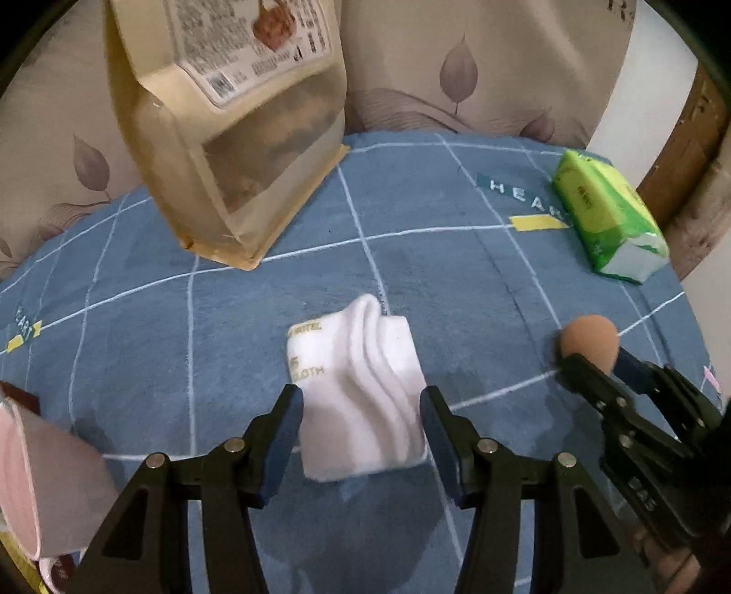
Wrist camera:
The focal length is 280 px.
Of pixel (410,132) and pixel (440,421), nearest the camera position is pixel (440,421).
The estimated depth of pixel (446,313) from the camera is 16.4 cm.
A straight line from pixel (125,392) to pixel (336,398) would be 14.4 cm long.
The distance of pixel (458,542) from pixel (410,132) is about 35.9 cm.
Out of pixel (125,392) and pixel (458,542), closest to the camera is pixel (458,542).
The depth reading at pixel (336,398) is 11.7 cm.
